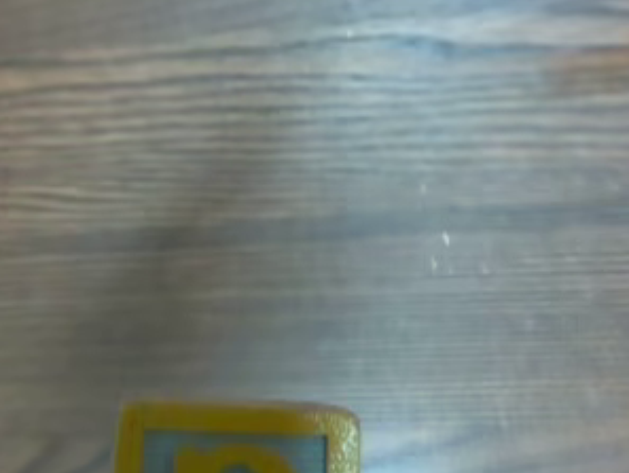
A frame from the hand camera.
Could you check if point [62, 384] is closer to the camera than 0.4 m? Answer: yes
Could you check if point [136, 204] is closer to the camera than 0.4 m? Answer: yes
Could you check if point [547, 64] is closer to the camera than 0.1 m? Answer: no
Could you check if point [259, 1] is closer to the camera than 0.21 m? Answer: no
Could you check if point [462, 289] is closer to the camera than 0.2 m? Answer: no
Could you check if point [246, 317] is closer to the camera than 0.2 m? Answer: no
